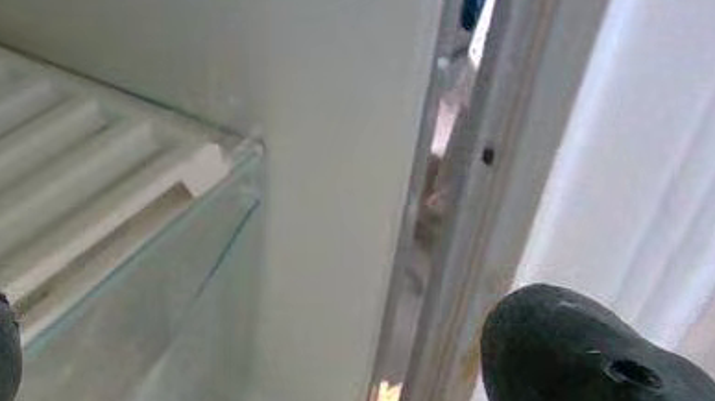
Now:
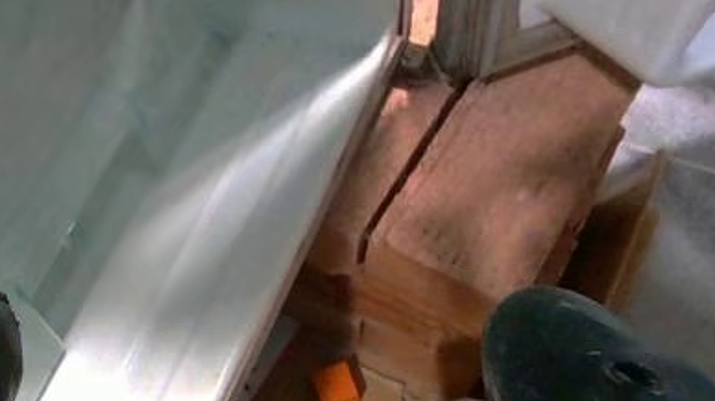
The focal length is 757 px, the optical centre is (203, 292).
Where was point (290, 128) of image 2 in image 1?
out of view
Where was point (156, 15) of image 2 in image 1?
[170, 396]
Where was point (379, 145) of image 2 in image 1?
out of view
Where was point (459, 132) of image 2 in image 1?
out of view
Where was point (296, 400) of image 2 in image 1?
out of view
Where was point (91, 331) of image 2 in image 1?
out of view
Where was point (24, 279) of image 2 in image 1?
out of view
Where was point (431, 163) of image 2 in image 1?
out of view
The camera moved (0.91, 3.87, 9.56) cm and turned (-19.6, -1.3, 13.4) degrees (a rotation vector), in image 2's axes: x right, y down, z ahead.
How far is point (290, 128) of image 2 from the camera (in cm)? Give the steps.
Same point in image 1: out of view, so can't triangulate
Depth ≈ 37.8 cm
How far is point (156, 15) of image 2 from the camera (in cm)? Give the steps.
Same point in image 1: (170, 396)
Lens distortion: small
Without the rotation = (170, 396) rotated by (19.6, 1.3, -13.4) degrees = (182, 139)
Parallax in y = 139 − 15 = 124 px
Pixels from centre = 139 − 292 = -153 px
Depth = (focal length × move down − pixels from centre × move ahead) / parallax = (757 × 3.87 − (-153) × 9.56) / 124 = (2929.59 − (-1462.68)) / 124 = 4392.27 / 124 = 35.4 cm
